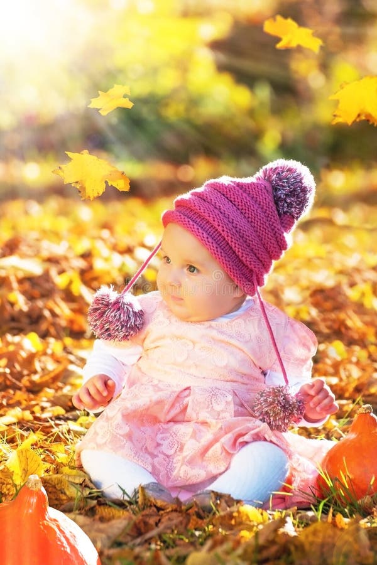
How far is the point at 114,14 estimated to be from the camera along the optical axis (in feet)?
35.0

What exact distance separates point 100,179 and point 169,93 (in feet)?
27.3

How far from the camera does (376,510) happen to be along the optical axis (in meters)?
2.35

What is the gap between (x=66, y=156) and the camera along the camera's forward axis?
9.99m

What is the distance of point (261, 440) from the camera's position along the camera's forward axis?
256 cm

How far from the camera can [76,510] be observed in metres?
2.43

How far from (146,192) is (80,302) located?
4542 mm

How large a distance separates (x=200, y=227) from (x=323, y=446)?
2.84ft

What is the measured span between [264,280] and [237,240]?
204 millimetres

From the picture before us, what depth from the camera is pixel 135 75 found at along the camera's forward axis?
1040cm

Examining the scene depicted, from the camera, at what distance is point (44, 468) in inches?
106

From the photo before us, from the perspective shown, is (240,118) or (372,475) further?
(240,118)

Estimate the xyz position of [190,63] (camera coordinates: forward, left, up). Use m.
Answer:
(11.18, -0.02, 2.95)

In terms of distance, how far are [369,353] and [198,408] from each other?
2.04 m

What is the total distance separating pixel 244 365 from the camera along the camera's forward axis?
272 centimetres

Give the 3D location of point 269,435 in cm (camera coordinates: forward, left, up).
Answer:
(257, -25, -47)

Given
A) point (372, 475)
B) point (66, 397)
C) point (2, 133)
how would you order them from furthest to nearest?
point (2, 133), point (66, 397), point (372, 475)

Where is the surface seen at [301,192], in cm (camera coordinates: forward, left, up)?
(269, -37, 29)

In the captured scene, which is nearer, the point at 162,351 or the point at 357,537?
the point at 357,537

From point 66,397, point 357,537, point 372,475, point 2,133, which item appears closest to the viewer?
point 357,537

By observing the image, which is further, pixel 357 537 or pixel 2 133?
pixel 2 133

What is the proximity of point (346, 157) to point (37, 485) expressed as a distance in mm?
9534

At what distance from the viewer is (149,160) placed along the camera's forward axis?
10.4 meters
